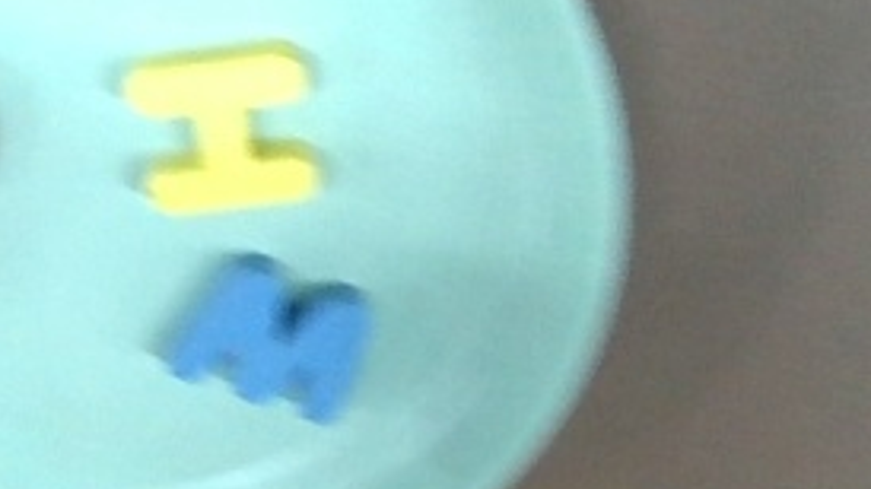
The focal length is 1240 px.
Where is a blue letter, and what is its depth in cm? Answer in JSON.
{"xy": [300, 347], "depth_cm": 25.3}
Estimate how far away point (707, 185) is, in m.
0.25
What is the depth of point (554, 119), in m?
0.22
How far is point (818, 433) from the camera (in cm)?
28.0
